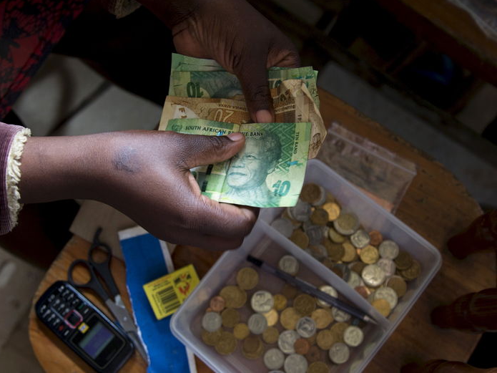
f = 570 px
Tell me the distance between the banknote near [237, 112] and the clear plastic box near [310, 273]. A rough figure will do. Just about 7 inches.
How far off is the frayed cuff near [15, 174] from the green banknote near [224, 81]? A rough figure will do. About 8 inches apart.
Determine the distance from the pile of coin near [348, 248] to the scissors near [112, 289]. A rough figure will do. It comes to 9 inches.
Is the pile of coin near [348, 248] nearer than 10 inches to the camera or not? Reply YES or NO. NO.
How far from the camera would you say the green banknote near [224, 81] is? A rough figure will do. About 21 inches.
How far off is the spot at pixel [184, 39] from the spot at pixel [411, 185]? A rough figure will do. Around 10 inches, point to point.
Give me the depth of the spot at pixel [27, 165]. A rough figure will do. That's 17 inches.
How much distance separates the camera from the spot at pixel [184, 39]? A rough figure will do. I'd say 20 inches.
